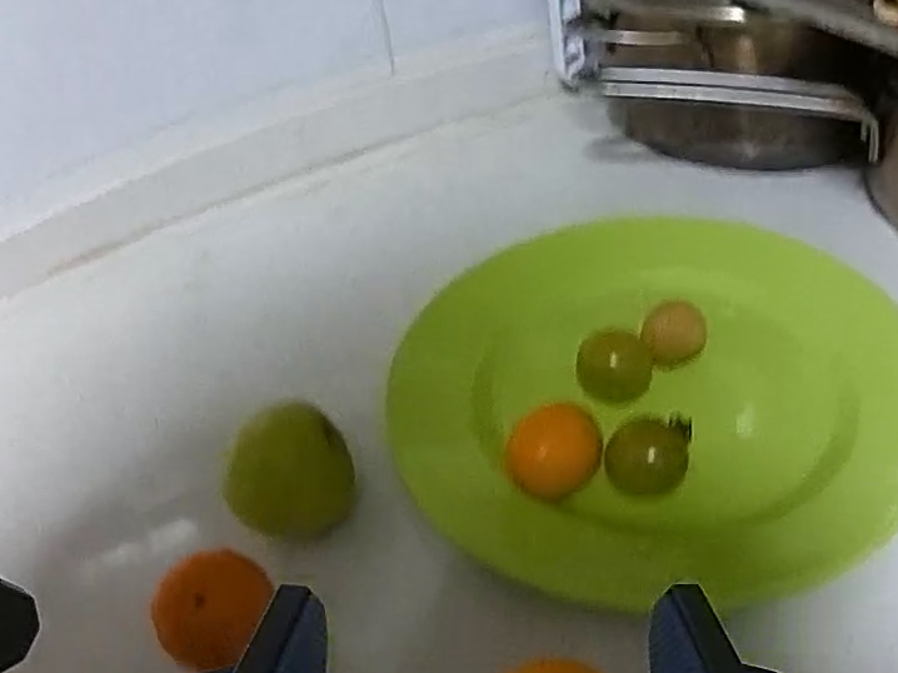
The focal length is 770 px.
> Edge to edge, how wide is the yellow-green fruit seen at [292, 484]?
4.5 centimeters.
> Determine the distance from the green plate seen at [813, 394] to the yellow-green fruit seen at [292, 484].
20.0 centimeters.
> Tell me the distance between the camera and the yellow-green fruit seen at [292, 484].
25.1 centimeters.
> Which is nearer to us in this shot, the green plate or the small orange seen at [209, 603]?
The small orange.
